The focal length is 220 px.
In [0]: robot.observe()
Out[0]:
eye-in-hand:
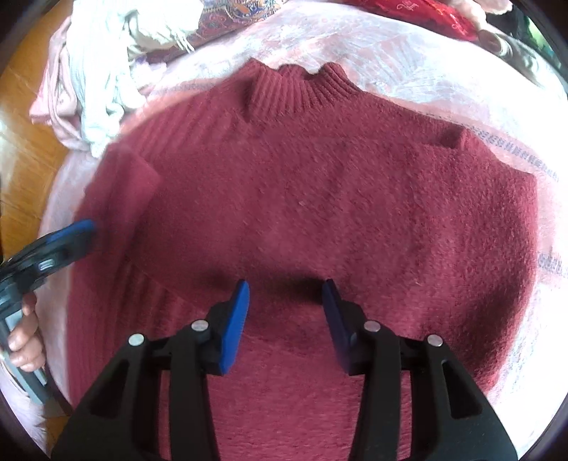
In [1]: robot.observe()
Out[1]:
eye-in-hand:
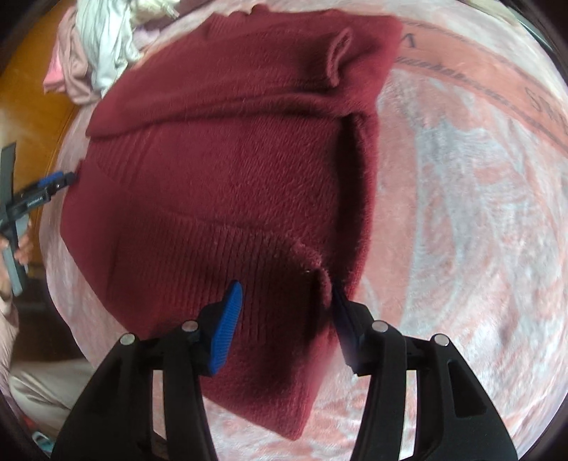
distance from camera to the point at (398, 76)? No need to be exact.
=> Roughly 14 cm from the viewpoint.
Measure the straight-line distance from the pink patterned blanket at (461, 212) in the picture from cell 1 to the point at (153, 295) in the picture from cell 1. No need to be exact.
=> About 25 cm, straight-line.
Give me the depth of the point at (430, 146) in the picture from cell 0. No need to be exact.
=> Its depth is about 12 cm.
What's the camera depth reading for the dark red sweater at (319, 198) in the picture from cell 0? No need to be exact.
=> Approximately 14 cm.
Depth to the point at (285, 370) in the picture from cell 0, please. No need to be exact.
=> 12 cm or so.
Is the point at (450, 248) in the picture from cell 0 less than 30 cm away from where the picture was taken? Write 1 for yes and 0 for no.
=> 1
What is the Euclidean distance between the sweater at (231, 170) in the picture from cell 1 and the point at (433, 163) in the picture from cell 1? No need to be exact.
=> About 15 cm apart.
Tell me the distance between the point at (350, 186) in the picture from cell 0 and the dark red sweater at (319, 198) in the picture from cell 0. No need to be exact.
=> That's roughly 2 cm.
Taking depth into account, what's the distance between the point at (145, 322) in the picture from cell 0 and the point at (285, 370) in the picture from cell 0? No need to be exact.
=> Estimated: 13 cm.
